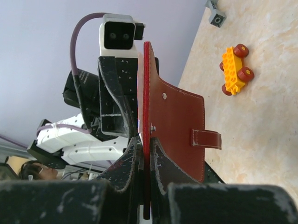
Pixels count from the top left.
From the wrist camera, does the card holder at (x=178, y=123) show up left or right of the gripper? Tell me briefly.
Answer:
The card holder at (x=178, y=123) lies to the gripper's right.
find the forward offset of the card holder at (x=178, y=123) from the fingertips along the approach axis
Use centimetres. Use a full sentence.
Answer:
The card holder at (x=178, y=123) lies ahead of the gripper tips, along the gripper axis, by 3.4 centimetres.
